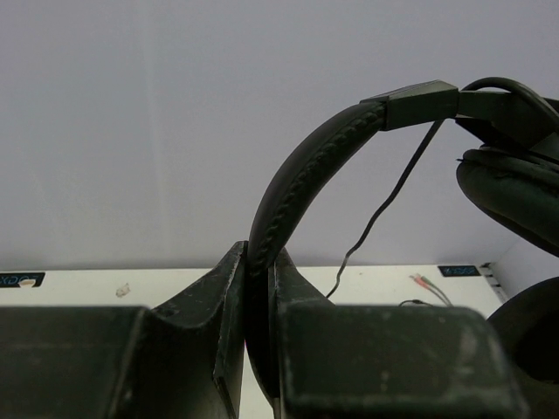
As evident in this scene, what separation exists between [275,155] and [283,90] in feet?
0.370

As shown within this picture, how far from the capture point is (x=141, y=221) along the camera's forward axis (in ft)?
2.077

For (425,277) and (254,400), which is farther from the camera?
(425,277)

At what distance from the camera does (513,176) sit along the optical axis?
117 millimetres

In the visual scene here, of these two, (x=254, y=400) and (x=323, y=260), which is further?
(x=323, y=260)

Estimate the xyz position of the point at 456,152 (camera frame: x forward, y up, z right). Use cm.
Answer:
(60.8, 10.8, 32.8)

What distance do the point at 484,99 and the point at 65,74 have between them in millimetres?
486

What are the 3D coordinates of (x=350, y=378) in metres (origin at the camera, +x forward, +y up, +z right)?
(0.030, -0.015, 0.007)

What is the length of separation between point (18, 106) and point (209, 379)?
0.538 m

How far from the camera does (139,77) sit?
452 mm

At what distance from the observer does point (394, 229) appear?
73.7cm

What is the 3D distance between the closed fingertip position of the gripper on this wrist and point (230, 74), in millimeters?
381

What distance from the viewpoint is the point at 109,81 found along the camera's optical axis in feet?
1.476

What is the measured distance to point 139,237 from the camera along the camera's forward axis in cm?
66.3

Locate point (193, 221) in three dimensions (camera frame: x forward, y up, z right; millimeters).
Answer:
(652, -16, -151)

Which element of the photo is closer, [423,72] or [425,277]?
[423,72]

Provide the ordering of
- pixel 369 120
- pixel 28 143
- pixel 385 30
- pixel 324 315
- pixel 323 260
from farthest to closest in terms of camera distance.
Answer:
pixel 323 260
pixel 28 143
pixel 385 30
pixel 369 120
pixel 324 315

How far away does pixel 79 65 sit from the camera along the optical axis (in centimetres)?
43.1

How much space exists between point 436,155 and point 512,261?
1.435 feet

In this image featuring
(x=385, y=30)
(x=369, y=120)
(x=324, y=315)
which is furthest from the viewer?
(x=385, y=30)

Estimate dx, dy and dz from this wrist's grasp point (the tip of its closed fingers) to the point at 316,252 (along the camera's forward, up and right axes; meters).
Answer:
(0.613, -0.072, 0.102)

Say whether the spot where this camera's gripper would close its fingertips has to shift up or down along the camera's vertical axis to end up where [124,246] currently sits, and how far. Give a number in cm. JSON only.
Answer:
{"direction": "down", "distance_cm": 5.0}

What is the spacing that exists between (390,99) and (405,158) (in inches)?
21.32

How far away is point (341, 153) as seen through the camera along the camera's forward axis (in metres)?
0.108

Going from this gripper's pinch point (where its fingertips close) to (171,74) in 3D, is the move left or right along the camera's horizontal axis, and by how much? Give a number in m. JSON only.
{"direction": "left", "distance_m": 0.130}

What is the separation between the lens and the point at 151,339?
42 millimetres

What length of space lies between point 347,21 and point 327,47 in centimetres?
3.8
